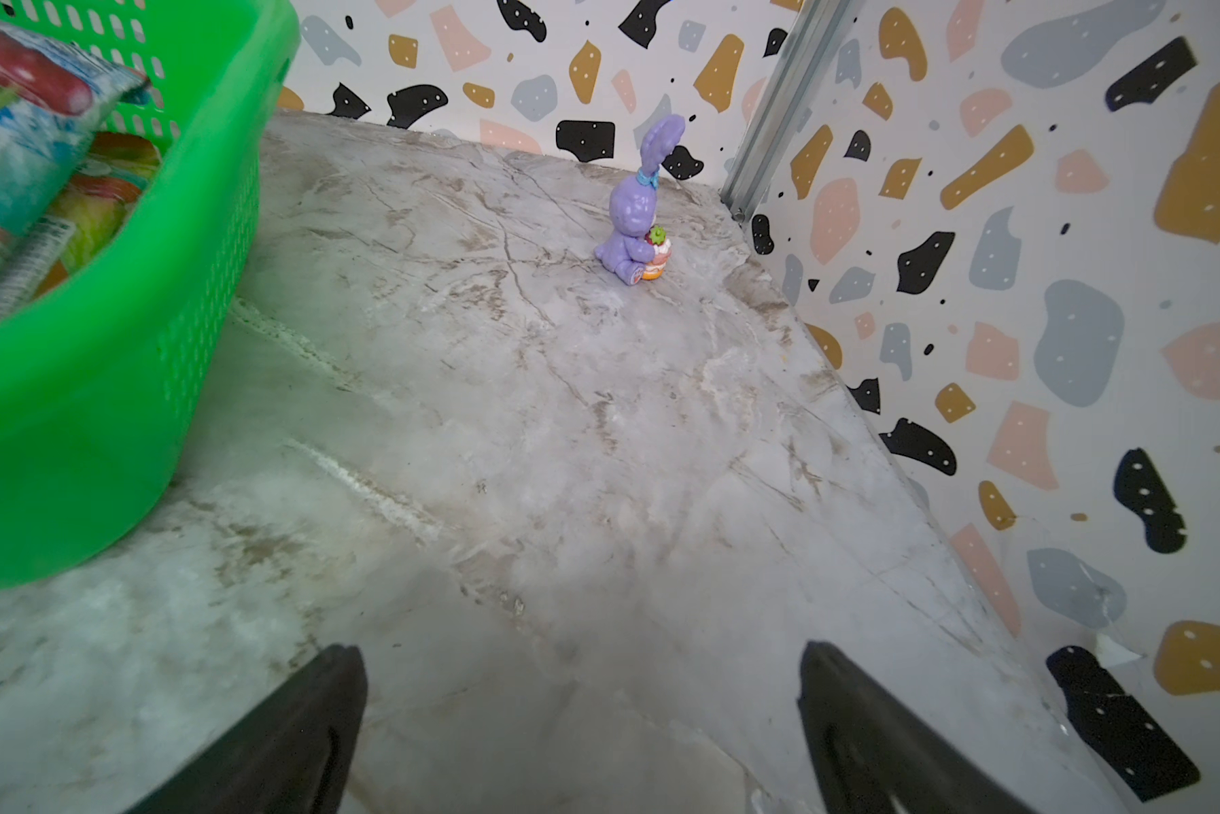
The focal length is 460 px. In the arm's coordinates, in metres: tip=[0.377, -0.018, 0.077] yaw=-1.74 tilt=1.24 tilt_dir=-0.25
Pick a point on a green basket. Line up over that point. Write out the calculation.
Green basket: pixel (68, 392)
Spot straight below the gripper: (539, 734)
Offset right in the picture ≈ -0.095 m
Offset up in the picture ≈ 0.024 m
Picture right, in the arm's axes = (cos(yaw), sin(yaw)) = (cos(-1.74), sin(-1.74)) = (-0.168, -0.986)
Picture up, in the arm's axes = (-sin(yaw), cos(yaw)) = (0.986, -0.168)
Move = offset right × picture right + offset up × picture up = -0.095 × (-0.168, -0.986) + 0.024 × (0.986, -0.168) = (0.040, 0.090) m
New position = tip + move = (0.377, -0.018) + (0.040, 0.090) = (0.417, 0.072) m
Distance to move = √(0.040² + 0.090²) = 0.098 m
Lined up to begin with (within 0.02 m)? 0.098 ≥ 0.02, so no
